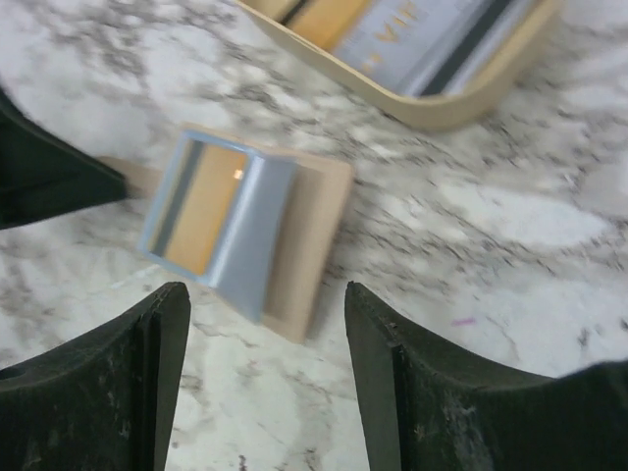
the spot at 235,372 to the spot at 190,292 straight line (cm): 6.4
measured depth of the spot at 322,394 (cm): 24.2
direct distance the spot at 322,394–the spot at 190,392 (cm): 9.5
